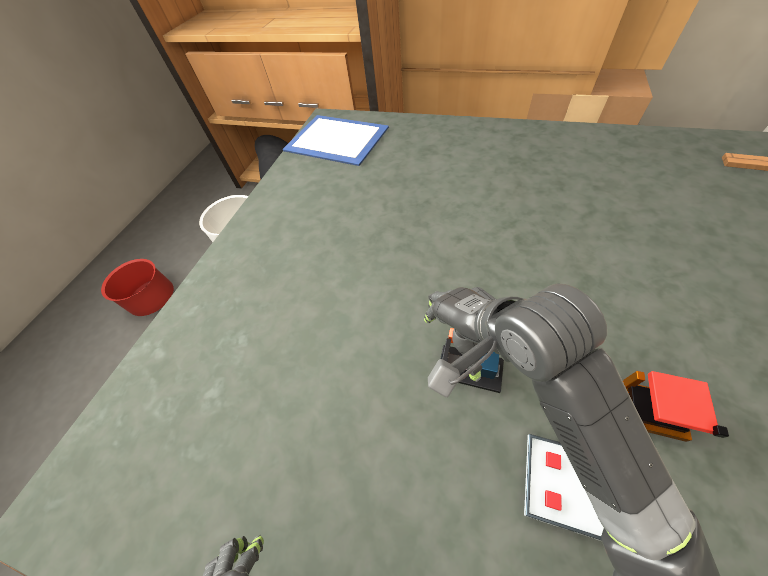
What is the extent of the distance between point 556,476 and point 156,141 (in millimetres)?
3181

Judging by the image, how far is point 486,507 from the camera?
59.5 cm

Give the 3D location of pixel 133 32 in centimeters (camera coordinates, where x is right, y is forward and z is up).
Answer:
(-171.3, 221.2, 174.7)

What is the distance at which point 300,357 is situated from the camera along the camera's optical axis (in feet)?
2.63

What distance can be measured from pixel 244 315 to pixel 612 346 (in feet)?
3.03

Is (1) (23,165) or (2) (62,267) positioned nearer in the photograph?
(1) (23,165)

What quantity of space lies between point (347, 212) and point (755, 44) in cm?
264.1

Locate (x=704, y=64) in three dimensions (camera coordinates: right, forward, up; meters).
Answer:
(1.967, 1.984, 1.371)

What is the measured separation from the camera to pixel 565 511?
22.61 inches

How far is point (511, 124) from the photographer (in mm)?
1296

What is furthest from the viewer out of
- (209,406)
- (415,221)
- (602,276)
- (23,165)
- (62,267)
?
(62,267)

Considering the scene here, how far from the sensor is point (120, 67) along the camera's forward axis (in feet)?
7.14

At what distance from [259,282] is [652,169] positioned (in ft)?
4.31

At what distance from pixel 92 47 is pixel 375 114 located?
6.547 feet

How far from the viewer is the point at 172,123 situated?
2.60 meters

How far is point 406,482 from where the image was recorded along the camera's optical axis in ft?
2.07

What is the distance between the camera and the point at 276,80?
1756 mm

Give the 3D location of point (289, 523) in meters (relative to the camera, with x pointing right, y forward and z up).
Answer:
(-0.178, 0.610, -0.444)

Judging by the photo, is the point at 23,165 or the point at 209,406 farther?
the point at 23,165

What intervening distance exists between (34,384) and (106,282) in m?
0.62

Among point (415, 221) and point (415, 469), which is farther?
point (415, 221)

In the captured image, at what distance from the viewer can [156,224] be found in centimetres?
237.7

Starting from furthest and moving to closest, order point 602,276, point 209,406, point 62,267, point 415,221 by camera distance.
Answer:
point 62,267, point 415,221, point 602,276, point 209,406
